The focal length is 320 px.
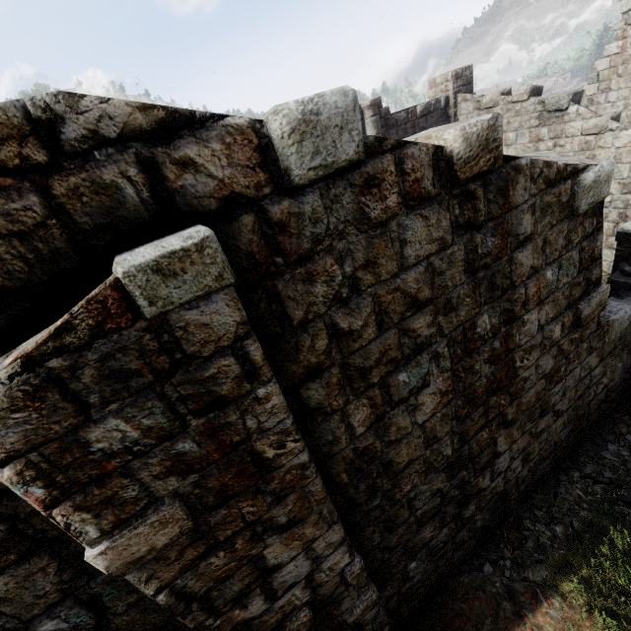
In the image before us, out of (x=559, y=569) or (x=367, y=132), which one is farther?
(x=367, y=132)

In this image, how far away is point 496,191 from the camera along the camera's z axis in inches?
118

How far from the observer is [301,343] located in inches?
96.0

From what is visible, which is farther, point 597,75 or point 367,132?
point 597,75

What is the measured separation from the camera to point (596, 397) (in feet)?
20.8

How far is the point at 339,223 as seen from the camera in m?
2.28

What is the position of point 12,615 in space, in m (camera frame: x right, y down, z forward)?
(-1.92, 1.90, 2.00)

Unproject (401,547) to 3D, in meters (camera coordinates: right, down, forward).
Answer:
(1.17, 3.14, 4.27)

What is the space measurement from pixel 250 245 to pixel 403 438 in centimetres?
273

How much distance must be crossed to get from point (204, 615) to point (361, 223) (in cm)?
308

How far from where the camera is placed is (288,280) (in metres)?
2.22

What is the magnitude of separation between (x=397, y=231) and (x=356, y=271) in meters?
0.49

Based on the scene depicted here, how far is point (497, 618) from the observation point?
488cm

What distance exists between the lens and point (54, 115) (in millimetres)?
1407

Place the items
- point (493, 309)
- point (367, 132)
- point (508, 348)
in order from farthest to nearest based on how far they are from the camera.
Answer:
point (367, 132) → point (508, 348) → point (493, 309)

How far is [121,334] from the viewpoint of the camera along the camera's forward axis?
57.1 inches

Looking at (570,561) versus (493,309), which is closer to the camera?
(493,309)

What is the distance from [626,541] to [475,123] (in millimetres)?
6690

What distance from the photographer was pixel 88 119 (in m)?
1.46

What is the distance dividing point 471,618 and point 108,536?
601 centimetres

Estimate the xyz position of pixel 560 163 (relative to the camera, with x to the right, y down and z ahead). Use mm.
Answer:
(2616, -1627, 3369)

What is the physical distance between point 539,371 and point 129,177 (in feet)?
18.0

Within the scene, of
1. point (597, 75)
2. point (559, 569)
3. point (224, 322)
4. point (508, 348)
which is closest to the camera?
point (224, 322)
